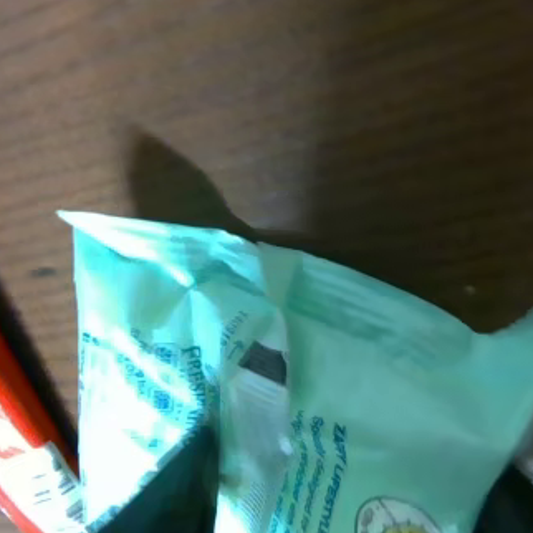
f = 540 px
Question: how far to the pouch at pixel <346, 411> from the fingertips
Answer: Approximately 2.1 centimetres

